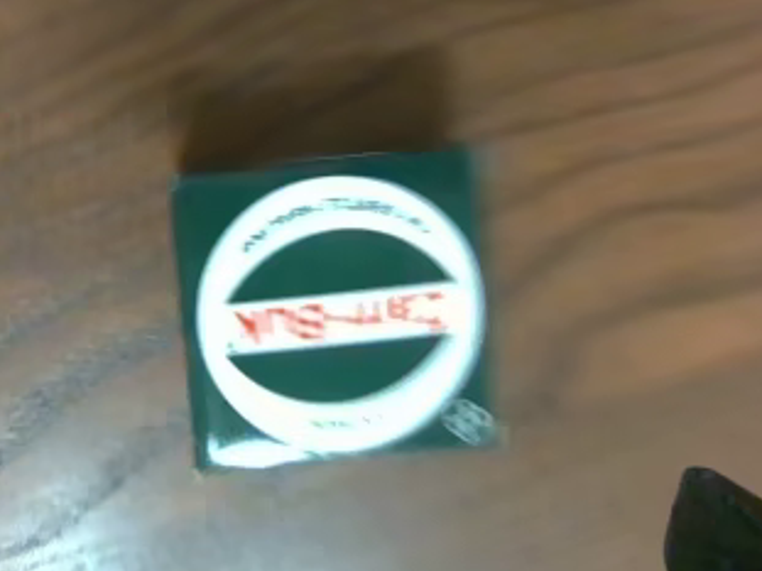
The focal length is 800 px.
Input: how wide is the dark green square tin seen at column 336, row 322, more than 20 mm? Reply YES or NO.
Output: YES
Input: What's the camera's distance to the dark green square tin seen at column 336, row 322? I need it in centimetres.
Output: 15.7 cm
